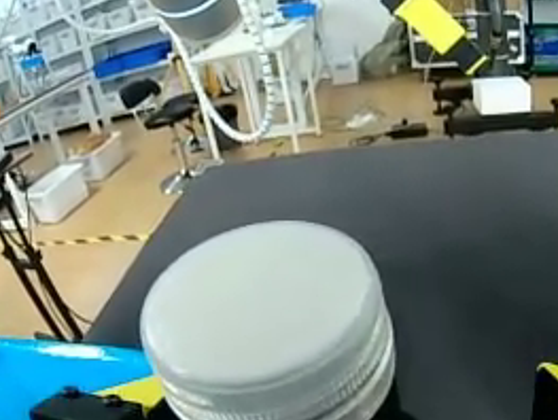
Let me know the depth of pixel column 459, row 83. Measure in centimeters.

269.9cm

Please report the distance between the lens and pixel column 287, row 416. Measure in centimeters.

5.7cm

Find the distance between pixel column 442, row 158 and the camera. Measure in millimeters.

531mm

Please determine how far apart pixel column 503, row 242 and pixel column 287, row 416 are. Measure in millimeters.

366mm

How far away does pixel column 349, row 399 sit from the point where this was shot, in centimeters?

6.0cm

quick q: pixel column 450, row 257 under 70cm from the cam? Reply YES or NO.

YES

